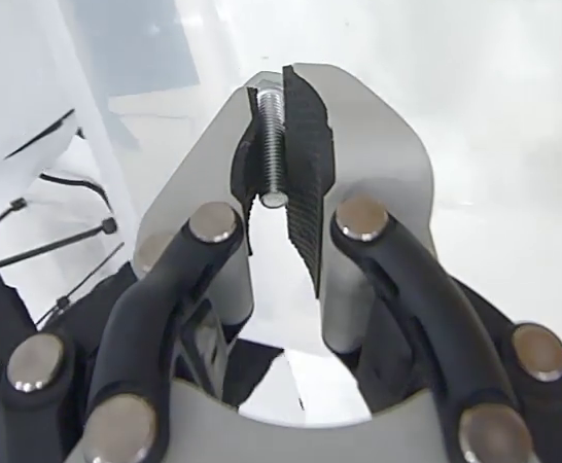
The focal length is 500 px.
Operator: Work out how far the bolt @ <270, 153> is from the camera's viewpoint.
Robot: 12.4 centimeters
Operator: How far is the spot at <337, 32> from where the picture was taken?
Robot: 22.1 centimeters
Operator: What is the depth value of the spot at <502, 174>?
Robot: 22.1 centimeters
Operator: I'd like the distance from the camera to the spot at <441, 176>.
Robot: 23.9 centimeters
Operator: Which is nearer to the camera, would you say: the spot at <293, 39> or the spot at <88, 202>?
Robot: The spot at <293, 39>
Operator: Looking at this photo, what's the depth of the spot at <471, 247>?
Robot: 25.4 centimeters
